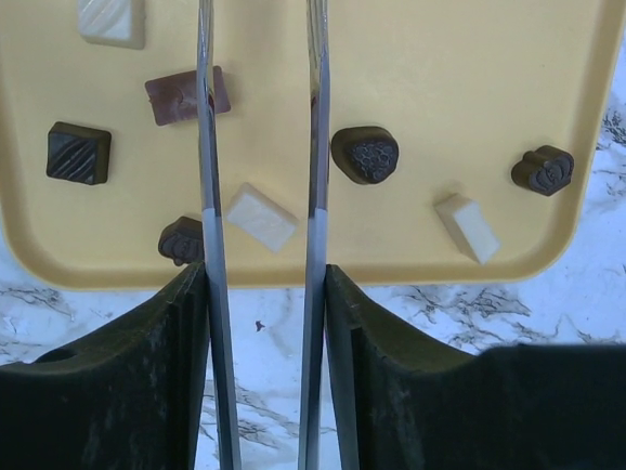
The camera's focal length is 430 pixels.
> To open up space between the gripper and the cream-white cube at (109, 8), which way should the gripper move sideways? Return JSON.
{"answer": "right"}
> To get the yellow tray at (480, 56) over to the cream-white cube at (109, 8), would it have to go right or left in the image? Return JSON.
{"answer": "left"}
